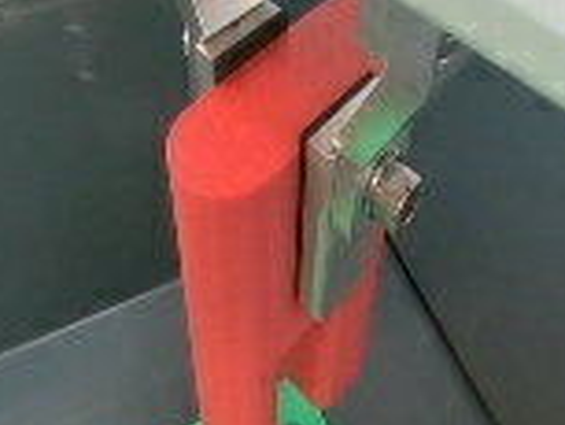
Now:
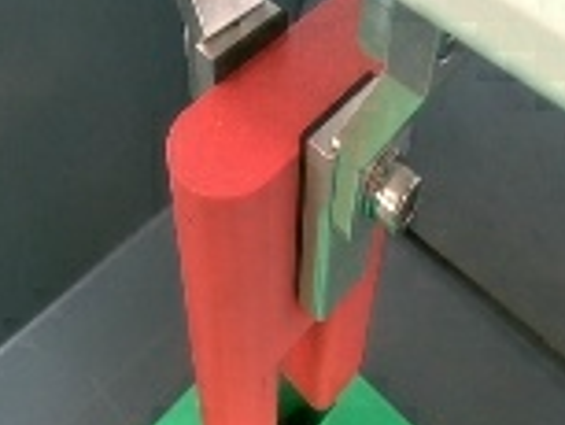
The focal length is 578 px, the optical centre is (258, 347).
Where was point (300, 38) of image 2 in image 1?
moved
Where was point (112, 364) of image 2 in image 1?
[173, 362]
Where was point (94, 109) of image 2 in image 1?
hidden
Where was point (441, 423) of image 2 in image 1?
out of view
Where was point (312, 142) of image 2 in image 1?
moved
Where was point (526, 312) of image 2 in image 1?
out of view
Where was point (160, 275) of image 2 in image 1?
hidden
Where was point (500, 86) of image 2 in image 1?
[561, 254]
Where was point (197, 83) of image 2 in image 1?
on the gripper
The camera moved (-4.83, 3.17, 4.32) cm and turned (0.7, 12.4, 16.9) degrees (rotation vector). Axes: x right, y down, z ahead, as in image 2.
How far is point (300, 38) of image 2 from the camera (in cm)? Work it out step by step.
Same point in image 1: it moved, so can't triangulate
Depth by eye ≈ 12.9 cm
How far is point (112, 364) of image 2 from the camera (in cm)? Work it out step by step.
Same point in image 1: (173, 362)
Lens distortion: small
Corrected for the turn = (173, 362) rotated by (-0.7, -12.4, -16.9) degrees = (50, 415)
Disparity in x = 50 - 112 = -62 px
Pixels from centre = 50 - 258 = -208 px
Depth = (focal length × move right - pixels from centre × move ahead) / disparity = (578 × (-4.83) - (-208) × 4.32) / (-62) = (-2791.74 - (-898.56)) / (-62) = -1893.18 / (-62) = 30.5 cm
